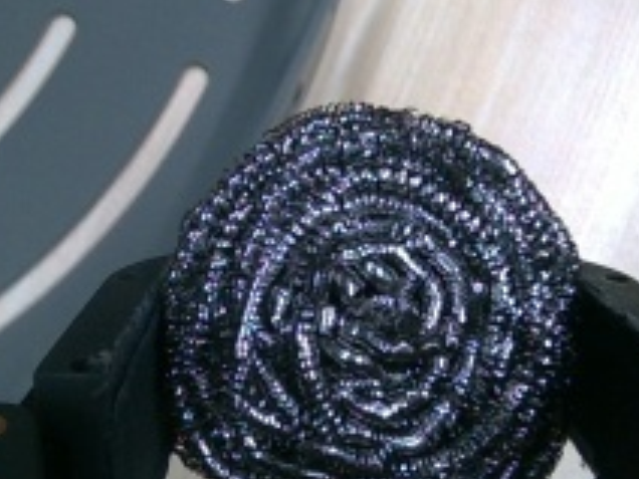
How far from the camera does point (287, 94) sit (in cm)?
18.3

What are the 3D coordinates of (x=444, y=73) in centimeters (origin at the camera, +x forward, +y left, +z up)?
(18.9, -3.6, 4.7)

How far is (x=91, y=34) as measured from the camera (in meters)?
0.185

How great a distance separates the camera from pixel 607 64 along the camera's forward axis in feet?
0.629

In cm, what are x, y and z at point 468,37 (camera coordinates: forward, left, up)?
(19.1, -4.3, 5.8)

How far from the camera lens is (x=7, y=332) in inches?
6.95

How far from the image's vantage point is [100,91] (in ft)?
0.603

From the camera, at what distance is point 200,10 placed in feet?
0.613

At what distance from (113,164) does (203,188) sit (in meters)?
0.026

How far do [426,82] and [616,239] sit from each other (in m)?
0.070

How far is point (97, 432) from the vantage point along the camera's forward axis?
6.5 centimetres

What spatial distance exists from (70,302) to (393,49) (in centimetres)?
11.5

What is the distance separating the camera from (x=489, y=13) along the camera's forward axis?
0.629 ft

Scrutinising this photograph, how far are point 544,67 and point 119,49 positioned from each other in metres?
0.121

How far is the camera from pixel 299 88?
18.4 cm

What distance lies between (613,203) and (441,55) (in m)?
0.065

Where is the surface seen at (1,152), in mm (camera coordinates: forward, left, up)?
(181, 89, 24)

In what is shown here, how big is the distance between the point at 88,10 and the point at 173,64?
0.094 feet
